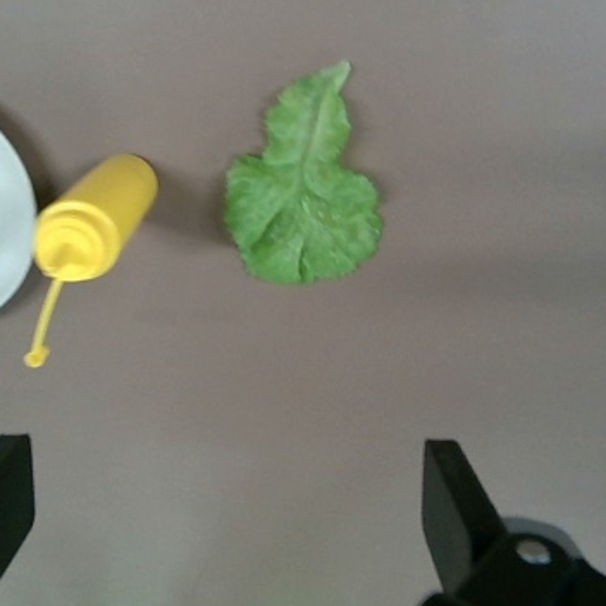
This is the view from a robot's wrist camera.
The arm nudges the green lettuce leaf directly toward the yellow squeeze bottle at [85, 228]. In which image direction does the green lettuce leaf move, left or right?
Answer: left
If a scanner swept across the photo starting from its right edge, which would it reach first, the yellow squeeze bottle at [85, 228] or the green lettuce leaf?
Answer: the green lettuce leaf
